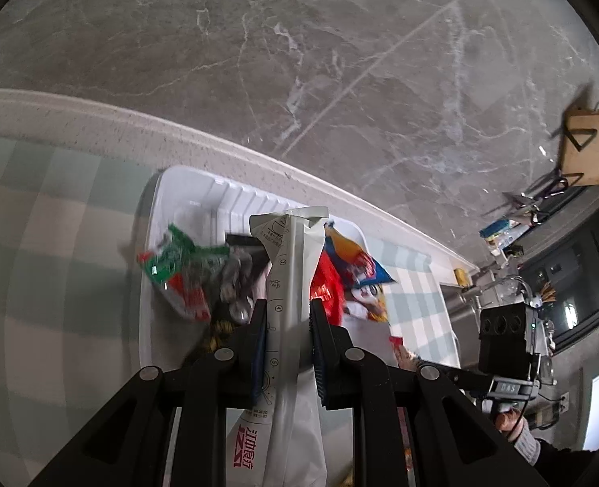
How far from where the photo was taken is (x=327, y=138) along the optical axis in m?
0.25

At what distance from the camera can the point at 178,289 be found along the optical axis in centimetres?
16.2

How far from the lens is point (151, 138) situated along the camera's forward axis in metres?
0.19

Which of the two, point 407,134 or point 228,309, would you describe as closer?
point 228,309

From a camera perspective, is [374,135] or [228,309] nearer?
[228,309]

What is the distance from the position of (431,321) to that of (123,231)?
620mm

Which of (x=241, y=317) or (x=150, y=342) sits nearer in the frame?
(x=150, y=342)

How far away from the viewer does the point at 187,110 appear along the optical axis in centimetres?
18.5

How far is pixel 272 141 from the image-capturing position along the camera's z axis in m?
0.24

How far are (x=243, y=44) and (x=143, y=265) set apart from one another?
0.603 feet

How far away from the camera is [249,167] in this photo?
253 mm

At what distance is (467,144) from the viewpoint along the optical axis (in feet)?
0.89

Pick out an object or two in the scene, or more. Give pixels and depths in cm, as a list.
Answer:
- tray (184, 188): 22.6 cm
- white pouch (292, 388): 8.7 cm
- green packet (176, 264): 17.1 cm

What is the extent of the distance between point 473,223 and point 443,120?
43.0 cm

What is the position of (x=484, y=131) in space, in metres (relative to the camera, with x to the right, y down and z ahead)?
(0.263, -0.159, 0.248)

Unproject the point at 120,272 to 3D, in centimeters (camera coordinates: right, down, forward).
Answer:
(-14.7, 2.3, 16.4)

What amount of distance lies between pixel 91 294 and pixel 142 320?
58 mm

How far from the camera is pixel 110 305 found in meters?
0.15
